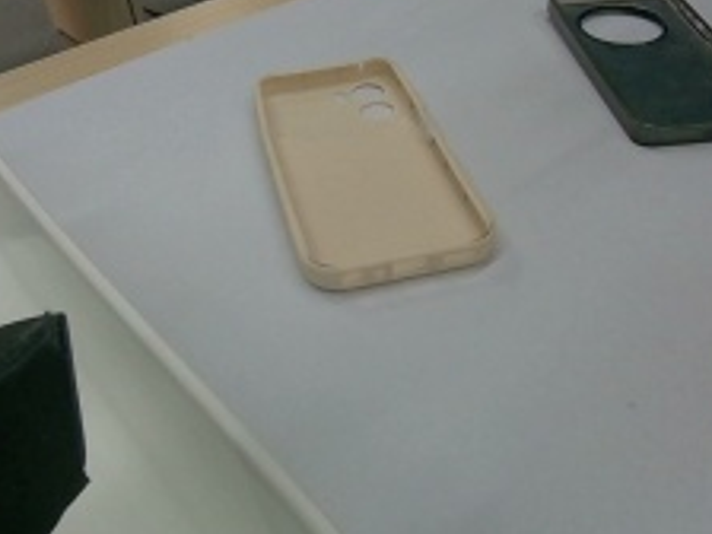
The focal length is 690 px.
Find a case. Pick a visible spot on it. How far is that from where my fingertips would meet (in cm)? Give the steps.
Where the fingertips would meet: at (417, 332), depth ≈ 11.4 cm
Case: at (389, 220), depth ≈ 30.2 cm
Ahead = object depth - fingertip depth = 30.2 - 11.4 = 18.8 cm
Right of the fingertips ≈ 0.4 cm
Down from the fingertips ≈ -3.6 cm
Distance = sqrt(ahead^2 + right^2 + down^2) = sqrt(18.8^2 + 0.4^2 + (-3.6)^2) = 19.1 cm
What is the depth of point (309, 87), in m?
0.386
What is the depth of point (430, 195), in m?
0.314
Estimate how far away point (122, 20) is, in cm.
174.0
